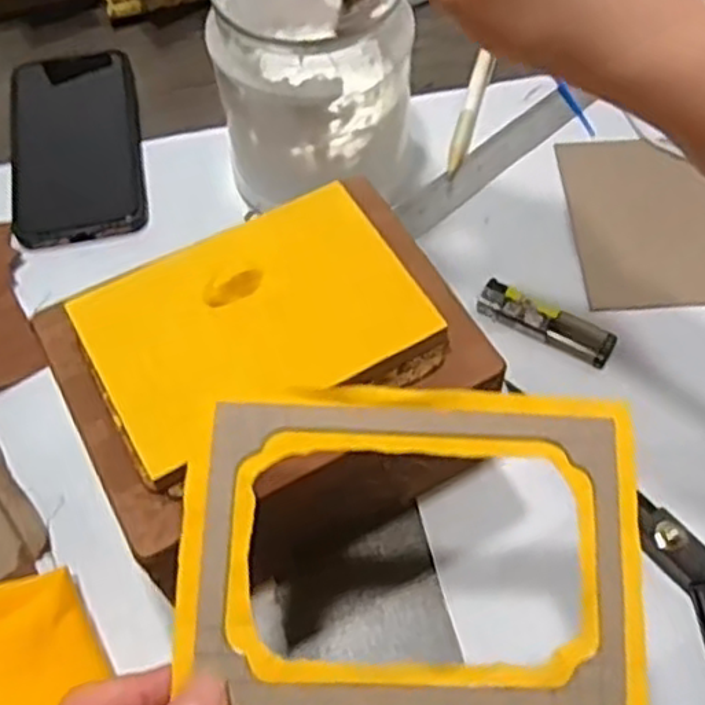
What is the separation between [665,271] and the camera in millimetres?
509

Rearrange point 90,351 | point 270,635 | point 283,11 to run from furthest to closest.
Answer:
point 283,11
point 270,635
point 90,351

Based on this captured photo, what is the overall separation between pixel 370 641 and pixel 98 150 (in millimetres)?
367

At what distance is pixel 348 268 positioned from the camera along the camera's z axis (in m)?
0.391

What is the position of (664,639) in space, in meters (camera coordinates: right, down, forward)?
(0.151, 0.138, 0.402)

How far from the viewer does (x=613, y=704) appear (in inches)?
10.56

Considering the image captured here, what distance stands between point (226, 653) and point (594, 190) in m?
0.397

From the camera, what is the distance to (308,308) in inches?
15.00

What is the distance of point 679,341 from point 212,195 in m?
0.308

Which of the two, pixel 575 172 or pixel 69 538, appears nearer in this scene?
pixel 69 538

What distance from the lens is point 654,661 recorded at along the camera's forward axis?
0.398m

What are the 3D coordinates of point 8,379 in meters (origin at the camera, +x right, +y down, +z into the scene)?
(-0.196, 0.016, 0.502)

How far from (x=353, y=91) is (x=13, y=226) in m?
0.242

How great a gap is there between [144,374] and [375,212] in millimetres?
137

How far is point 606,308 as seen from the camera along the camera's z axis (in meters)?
0.505

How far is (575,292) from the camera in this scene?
0.511m

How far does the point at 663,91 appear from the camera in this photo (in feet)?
0.986

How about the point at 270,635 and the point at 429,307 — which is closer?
the point at 429,307

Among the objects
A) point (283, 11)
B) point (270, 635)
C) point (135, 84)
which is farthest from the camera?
point (135, 84)

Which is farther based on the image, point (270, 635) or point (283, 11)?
point (283, 11)

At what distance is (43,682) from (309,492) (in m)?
0.151

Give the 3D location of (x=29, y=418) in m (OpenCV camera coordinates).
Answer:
(-0.179, 0.037, 0.487)

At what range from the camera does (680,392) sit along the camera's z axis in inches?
18.66
